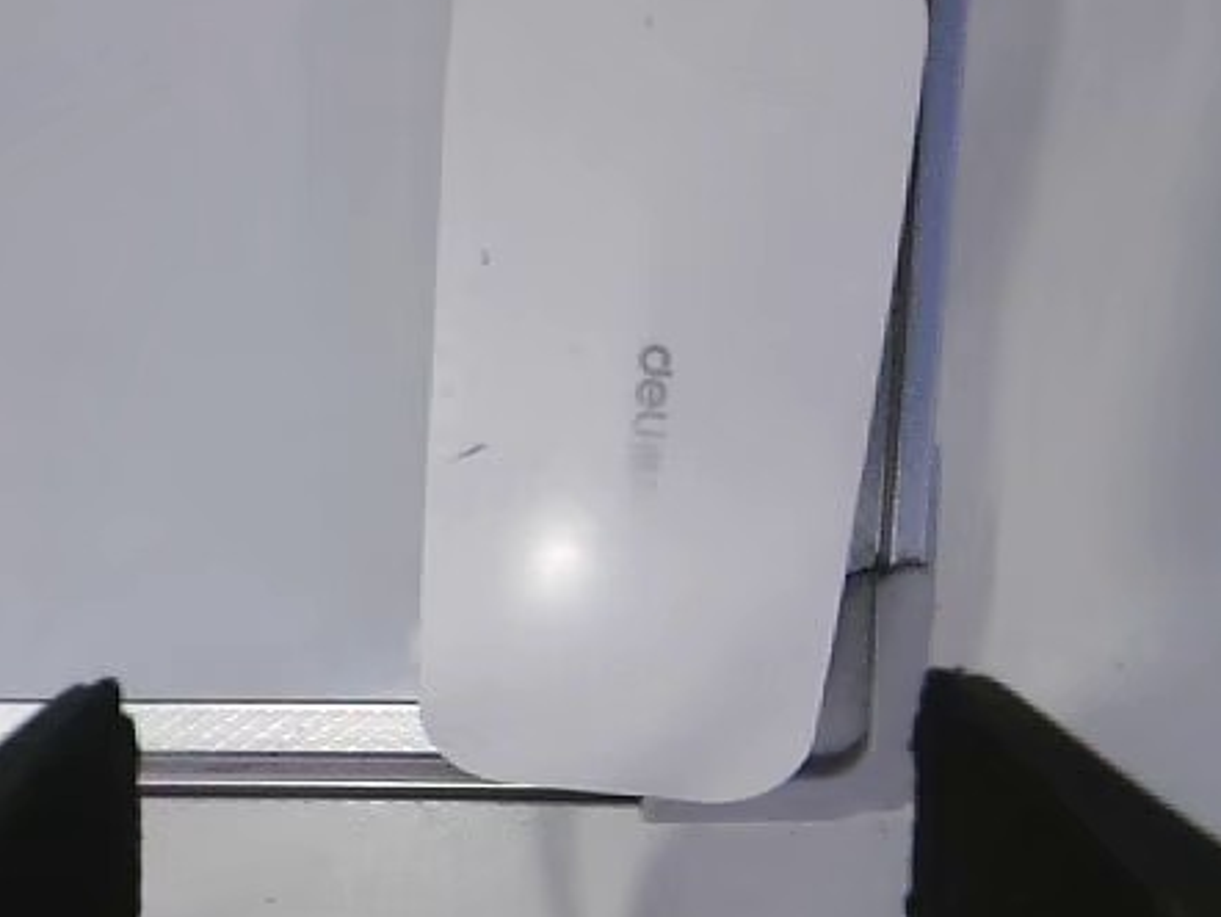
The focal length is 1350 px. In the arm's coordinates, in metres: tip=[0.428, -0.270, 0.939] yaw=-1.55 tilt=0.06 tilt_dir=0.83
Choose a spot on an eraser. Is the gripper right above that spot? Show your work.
Eraser: pixel (661, 352)
Going straight down, the gripper lands at: (533, 442)
Error right in the picture ≈ 0.018 m
Error up in the picture ≈ 0.013 m
Picture right, in the arm's axes = (cos(yaw), sin(yaw)) = (cos(-1.55), sin(-1.55)) = (0.021, -1.000)
Picture up, in the arm's axes = (-sin(yaw), cos(yaw)) = (1.000, 0.021)
Move = error right × picture right + error up × picture up = 0.018 × (0.021, -1.000) + 0.013 × (1.000, 0.021) = (0.013, -0.018) m
New position = tip + move = (0.428, -0.270) + (0.013, -0.018) = (0.441, -0.288) m
Length of the move = √(0.013² + (-0.018)²) = 0.022 m
Lined up (within 0.02 m)? 0.022 ≥ 0.02, so no
